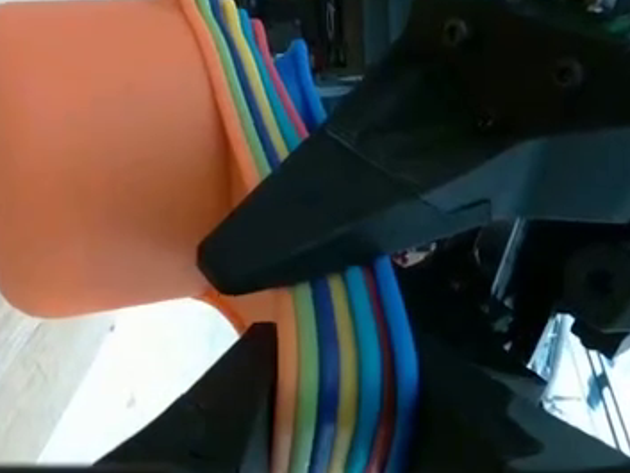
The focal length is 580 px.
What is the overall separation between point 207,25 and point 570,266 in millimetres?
104

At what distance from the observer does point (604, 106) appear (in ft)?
0.337

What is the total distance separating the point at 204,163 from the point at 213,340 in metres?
0.369

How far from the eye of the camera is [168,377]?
374 millimetres

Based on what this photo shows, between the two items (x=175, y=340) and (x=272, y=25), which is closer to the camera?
(x=175, y=340)

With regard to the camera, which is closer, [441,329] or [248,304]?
[248,304]

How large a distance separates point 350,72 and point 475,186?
0.431m

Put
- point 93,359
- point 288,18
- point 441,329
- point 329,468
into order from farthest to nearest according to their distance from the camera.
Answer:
point 288,18
point 93,359
point 441,329
point 329,468

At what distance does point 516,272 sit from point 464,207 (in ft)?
0.204

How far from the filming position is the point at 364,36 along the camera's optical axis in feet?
1.597

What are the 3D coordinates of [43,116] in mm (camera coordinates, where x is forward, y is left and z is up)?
(102, 50, 22)

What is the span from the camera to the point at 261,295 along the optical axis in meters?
0.099

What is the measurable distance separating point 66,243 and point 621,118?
101mm

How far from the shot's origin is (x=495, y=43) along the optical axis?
0.118m

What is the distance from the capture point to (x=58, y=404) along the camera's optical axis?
0.830 feet

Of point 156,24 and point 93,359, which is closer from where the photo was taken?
point 156,24

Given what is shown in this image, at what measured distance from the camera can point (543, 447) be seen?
6.2cm

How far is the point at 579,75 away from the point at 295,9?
436 millimetres

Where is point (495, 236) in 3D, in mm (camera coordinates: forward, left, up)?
(156, -47, 0)

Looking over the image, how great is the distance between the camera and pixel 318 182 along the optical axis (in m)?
0.098

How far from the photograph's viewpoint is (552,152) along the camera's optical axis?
104 mm

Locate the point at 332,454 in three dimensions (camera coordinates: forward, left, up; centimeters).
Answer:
(8.4, -0.2, -3.2)

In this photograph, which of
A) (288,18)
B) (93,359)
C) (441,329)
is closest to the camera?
(441,329)
